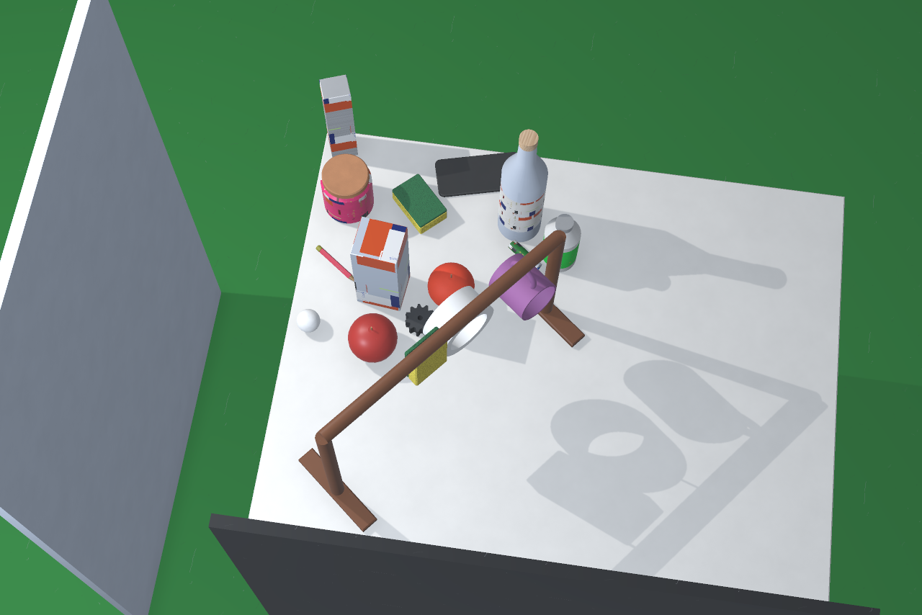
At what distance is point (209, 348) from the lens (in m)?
3.259

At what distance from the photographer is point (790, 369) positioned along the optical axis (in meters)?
2.304

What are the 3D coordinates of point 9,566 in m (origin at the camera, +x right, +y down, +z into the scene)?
(-1.011, 0.579, 3.057)

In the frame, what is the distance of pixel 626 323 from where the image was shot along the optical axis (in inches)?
91.83

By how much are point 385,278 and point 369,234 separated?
85mm

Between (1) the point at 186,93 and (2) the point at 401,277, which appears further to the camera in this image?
(1) the point at 186,93

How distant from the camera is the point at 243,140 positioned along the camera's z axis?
347.6 centimetres

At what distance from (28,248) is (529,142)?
76.7cm

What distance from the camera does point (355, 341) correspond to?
2.246m

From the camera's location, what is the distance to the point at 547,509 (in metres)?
2.208

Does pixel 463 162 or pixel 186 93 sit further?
pixel 186 93

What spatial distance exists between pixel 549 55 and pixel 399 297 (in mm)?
1486

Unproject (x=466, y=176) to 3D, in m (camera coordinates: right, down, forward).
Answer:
(0.010, -0.234, 2.428)

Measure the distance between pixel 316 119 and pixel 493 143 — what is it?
17.97 inches

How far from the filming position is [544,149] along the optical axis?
3.475 metres

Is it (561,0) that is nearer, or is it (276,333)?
(276,333)

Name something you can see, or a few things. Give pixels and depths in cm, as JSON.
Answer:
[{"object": "bottle", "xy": [522, 191], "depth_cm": 221.4}, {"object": "phone", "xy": [470, 174], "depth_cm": 242.9}]

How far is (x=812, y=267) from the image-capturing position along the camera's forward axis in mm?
2376
